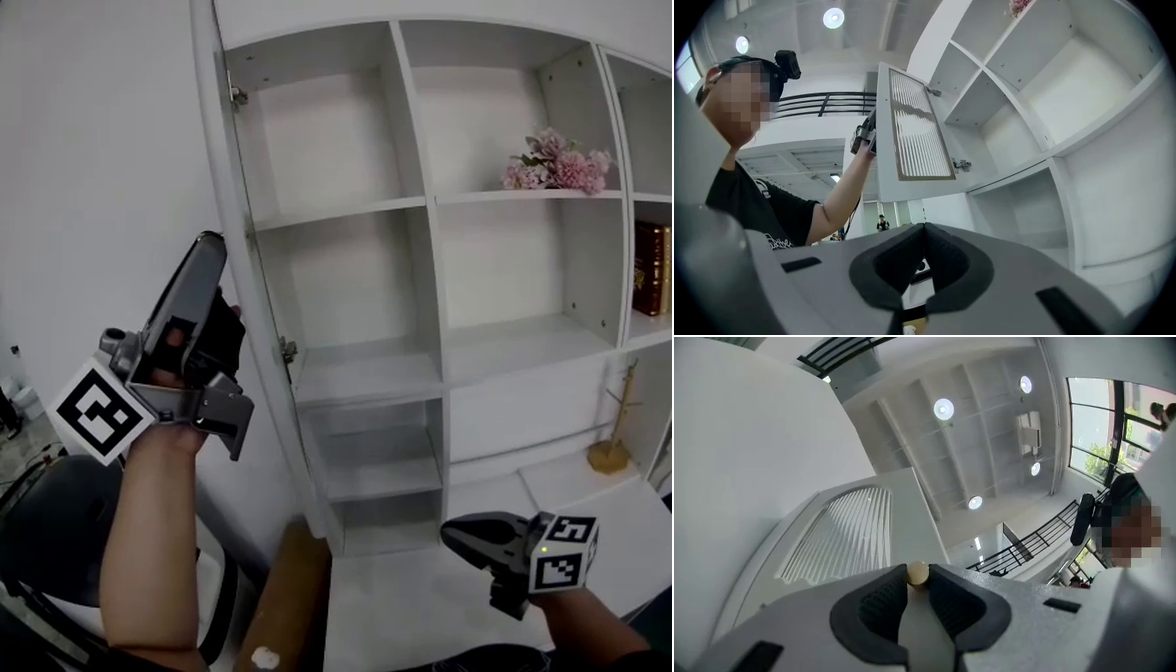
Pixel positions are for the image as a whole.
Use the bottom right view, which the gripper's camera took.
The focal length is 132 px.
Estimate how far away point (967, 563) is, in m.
5.95
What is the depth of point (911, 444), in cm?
426.7
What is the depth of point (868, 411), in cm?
359.6
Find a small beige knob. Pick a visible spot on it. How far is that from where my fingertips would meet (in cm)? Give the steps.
Where the fingertips would meet: at (925, 561), depth ~ 11.0 cm
Small beige knob: at (916, 572), depth ~ 8.6 cm
Ahead = object depth - fingertip depth = 8.6 - 11.0 = -2.4 cm
Right of the fingertips ~ -0.7 cm
Down from the fingertips ~ -0.3 cm
Distance = sqrt(ahead**2 + right**2 + down**2) = sqrt((-2.4)**2 + (-0.7)**2 + (-0.3)**2) = 2.5 cm
